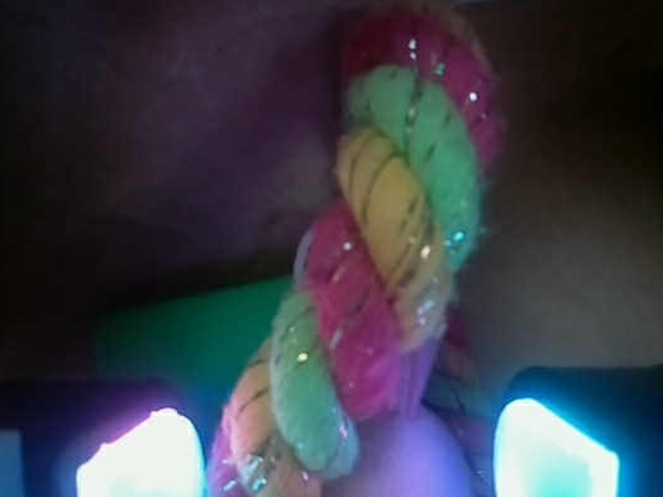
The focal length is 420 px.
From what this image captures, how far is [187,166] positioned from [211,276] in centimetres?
2.5

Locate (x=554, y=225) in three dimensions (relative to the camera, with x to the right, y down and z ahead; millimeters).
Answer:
(53, -5, 97)

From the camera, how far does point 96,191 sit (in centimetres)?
9.1

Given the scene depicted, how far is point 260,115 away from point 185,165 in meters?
0.020

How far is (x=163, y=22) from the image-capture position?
8.8 centimetres

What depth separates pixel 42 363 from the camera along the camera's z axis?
0.093 m

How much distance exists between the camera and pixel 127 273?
0.303 feet

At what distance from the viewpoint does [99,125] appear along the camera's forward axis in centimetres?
9.0

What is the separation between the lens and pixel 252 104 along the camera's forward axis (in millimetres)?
91

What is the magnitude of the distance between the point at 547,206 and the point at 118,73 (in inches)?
4.00

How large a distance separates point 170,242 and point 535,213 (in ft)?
0.278

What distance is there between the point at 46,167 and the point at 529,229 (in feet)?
0.367

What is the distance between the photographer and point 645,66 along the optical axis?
0.308 feet

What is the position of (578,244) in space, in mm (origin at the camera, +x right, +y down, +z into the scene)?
(58, -1, 96)

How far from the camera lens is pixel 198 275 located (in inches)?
3.68

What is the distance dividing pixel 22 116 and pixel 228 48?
0.049 m

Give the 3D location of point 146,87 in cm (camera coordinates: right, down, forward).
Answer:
(-4.0, -3.5, 8.9)

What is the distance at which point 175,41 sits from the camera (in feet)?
0.289
